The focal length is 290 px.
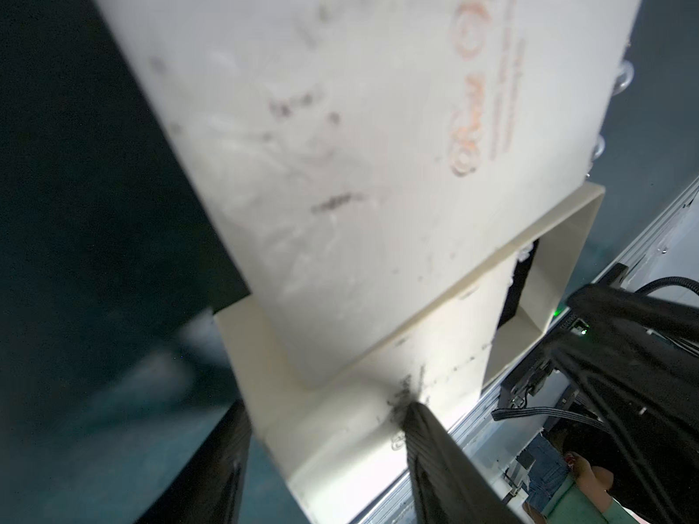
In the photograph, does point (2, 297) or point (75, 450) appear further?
point (75, 450)

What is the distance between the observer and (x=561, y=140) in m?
0.069

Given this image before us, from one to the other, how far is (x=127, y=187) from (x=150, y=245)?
0.042 feet

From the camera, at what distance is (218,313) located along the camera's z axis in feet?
0.262

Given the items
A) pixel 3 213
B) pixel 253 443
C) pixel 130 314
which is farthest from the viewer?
pixel 253 443

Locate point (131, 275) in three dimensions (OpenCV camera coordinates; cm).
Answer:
(-4.9, 0.3, 6.3)

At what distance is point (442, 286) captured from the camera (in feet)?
0.229

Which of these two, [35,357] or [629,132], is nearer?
[35,357]

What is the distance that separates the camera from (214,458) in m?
0.069

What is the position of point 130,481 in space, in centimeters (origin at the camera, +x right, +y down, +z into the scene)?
(-6.9, 6.5, 8.9)

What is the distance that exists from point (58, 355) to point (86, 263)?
0.074 feet

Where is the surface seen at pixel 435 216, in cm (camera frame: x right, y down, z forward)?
(1.6, -0.8, 5.7)

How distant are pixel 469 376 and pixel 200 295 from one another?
9.0cm

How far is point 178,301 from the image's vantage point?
7.2 cm

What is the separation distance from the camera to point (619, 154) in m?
0.175

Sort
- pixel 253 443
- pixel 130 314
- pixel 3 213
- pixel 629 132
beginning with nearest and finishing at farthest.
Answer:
1. pixel 3 213
2. pixel 130 314
3. pixel 253 443
4. pixel 629 132

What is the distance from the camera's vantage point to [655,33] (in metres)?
0.135

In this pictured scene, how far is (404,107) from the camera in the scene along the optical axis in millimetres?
44

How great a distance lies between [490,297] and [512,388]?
25.8 cm

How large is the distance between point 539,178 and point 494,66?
0.107 ft

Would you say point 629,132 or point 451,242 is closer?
point 451,242

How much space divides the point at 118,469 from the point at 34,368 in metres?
0.044

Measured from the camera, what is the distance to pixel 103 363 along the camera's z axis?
68 mm
